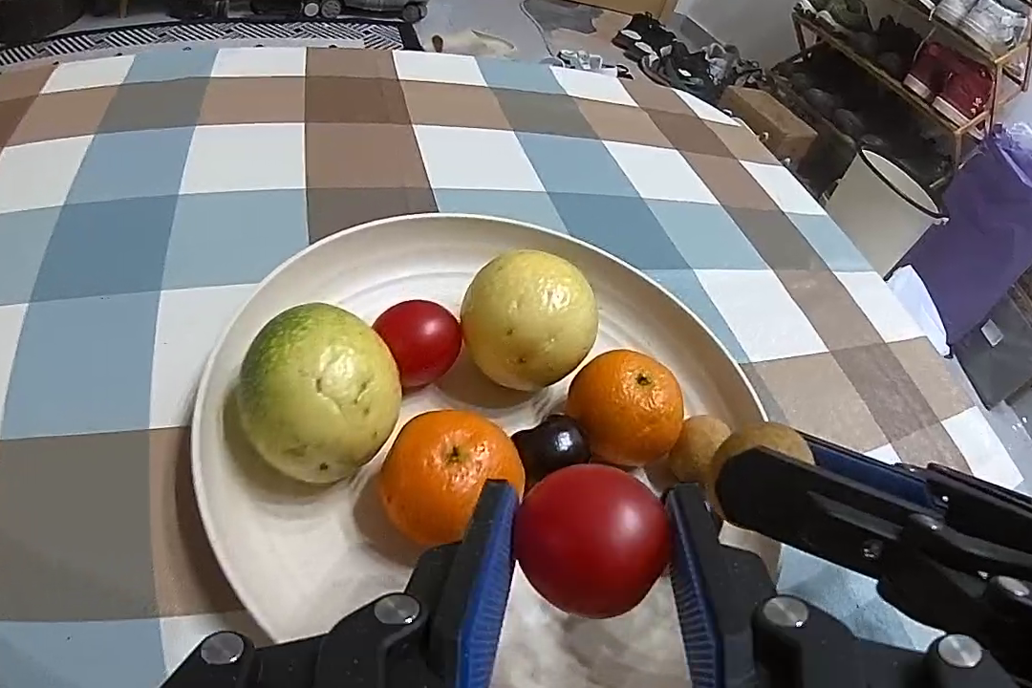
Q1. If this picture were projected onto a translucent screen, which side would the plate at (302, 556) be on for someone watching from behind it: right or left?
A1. Right

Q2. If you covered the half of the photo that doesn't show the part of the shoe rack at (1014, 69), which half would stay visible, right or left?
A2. Right

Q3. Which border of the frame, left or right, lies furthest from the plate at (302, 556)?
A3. Right

